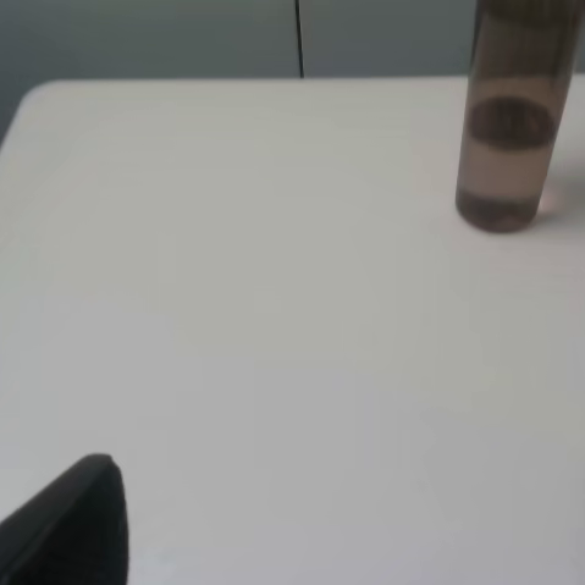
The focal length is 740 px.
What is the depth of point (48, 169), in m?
0.599
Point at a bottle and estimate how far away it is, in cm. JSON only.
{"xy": [525, 39], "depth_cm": 44.2}
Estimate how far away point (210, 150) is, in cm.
61.6
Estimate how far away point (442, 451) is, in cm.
42.5
